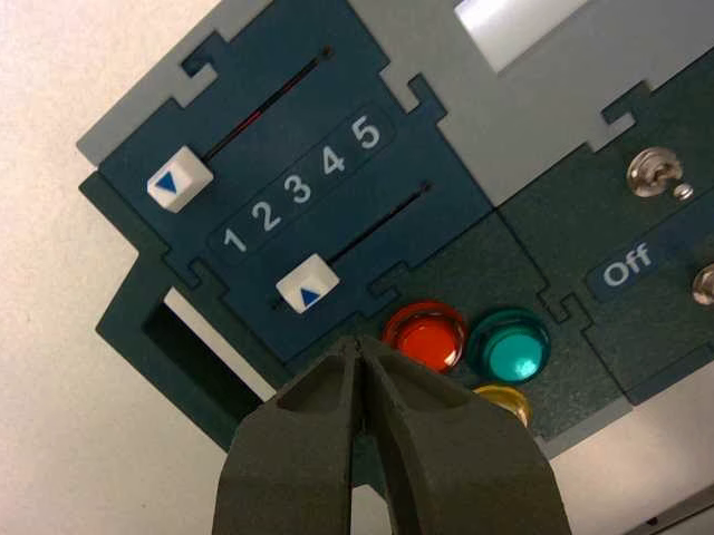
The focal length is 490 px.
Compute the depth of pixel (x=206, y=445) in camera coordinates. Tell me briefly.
30.4 centimetres.
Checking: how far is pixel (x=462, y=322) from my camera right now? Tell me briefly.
Around 18.6 centimetres.
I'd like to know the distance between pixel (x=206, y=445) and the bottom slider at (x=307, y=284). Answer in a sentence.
I get 19.5 centimetres.
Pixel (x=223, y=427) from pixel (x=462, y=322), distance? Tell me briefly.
Around 10.6 centimetres, point to point.
